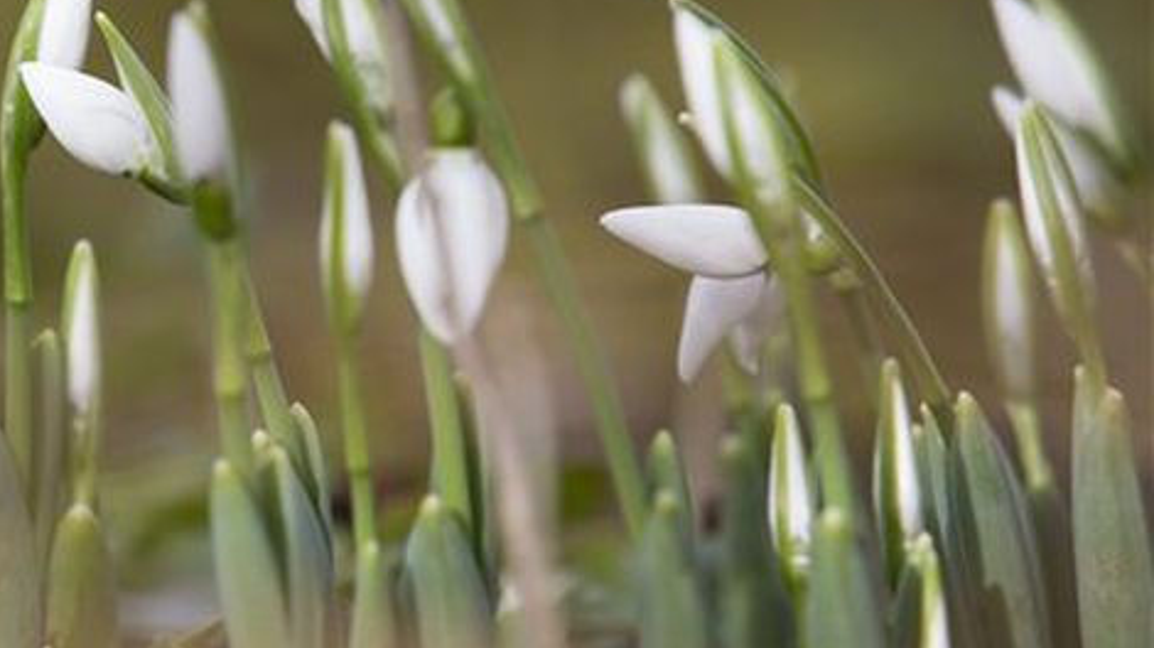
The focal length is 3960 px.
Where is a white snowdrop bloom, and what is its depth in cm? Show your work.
Position in the image: (450, 239)
Edge pixels: (445, 339), (457, 148)
Size in the image = √((457 − 445)² + (339 − 148)²) = 191 px
Actual size ≈ 2.1 cm
Distance from the camera = focal length × actual size ÷ size in the image = 3960 × 2.1 ÷ 191 = 43.5 cm
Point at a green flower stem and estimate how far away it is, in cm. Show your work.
Position in the image: (18, 300)
Edge pixels: (6, 131), (23, 472)
Size in the image = √((23 − 6)² + (472 − 131)²) = 341 px
Actual size ≈ 3.8 cm
Distance from the camera = focal length × actual size ÷ size in the image = 3960 × 3.8 ÷ 341 = 44.1 cm
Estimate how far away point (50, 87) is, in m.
0.430
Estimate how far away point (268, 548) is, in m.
0.434
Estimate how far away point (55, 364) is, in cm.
44.6
